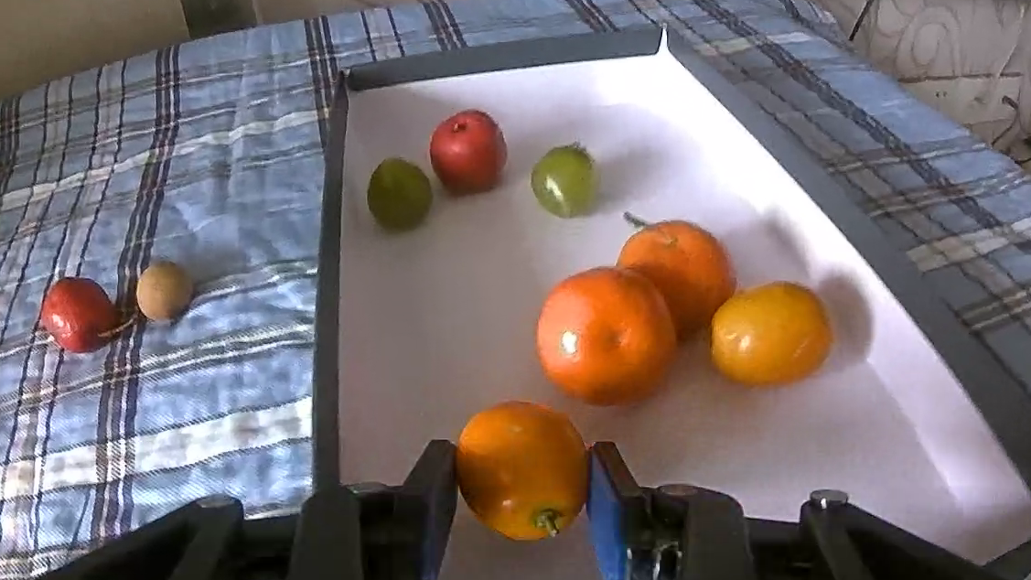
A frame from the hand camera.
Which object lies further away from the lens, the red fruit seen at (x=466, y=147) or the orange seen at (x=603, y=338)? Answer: red fruit
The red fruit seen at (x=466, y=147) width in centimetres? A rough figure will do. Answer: 3
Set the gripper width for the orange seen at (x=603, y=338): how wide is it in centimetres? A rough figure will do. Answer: 4
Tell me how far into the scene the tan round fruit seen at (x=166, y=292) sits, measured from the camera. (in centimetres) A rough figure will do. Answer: 25
